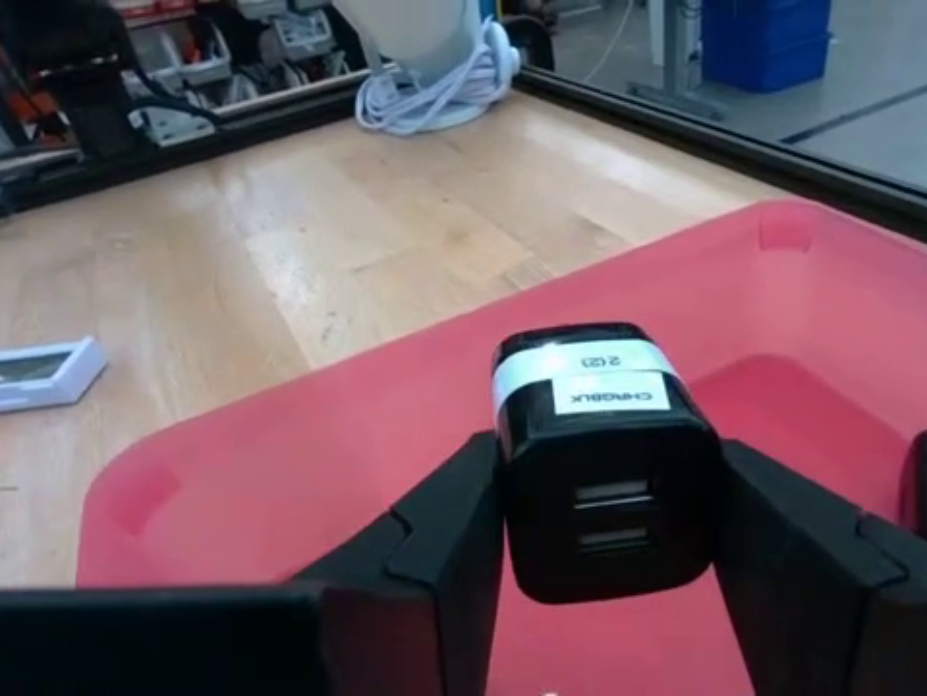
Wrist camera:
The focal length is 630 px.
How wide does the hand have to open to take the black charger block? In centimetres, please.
A gripper closing on the black charger block needs an opening of about 3.2 centimetres.
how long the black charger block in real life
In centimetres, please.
Physically, the black charger block is about 4.7 centimetres in length.
